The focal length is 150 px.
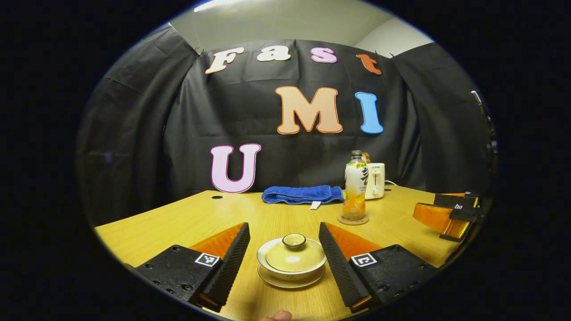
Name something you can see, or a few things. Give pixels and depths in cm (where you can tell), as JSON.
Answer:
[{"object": "water bottle", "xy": [355, 187]}, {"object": "pale teacup", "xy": [291, 261], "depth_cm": 11.6}, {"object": "round coaster", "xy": [349, 222], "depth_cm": 31.0}]

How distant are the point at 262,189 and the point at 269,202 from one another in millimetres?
227

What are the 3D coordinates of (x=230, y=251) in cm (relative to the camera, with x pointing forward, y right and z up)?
(8.1, -4.0, -7.5)

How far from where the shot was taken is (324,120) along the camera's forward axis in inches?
29.40

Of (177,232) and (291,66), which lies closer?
(177,232)

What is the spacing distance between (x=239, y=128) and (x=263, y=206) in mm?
518

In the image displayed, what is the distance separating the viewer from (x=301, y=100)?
0.74m

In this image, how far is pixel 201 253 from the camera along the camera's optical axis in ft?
0.21

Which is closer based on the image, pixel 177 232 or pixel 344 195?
pixel 177 232

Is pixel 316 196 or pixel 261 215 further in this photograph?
pixel 316 196

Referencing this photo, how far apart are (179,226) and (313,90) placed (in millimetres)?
942

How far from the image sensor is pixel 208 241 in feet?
0.30

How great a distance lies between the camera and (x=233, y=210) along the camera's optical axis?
1.471ft

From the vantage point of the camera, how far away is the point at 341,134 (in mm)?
751

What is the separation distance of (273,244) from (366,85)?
43.18 inches

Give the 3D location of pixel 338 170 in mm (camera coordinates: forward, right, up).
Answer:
(752, 298, -50)

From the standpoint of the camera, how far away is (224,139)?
0.79m

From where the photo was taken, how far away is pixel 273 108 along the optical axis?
29.29 inches
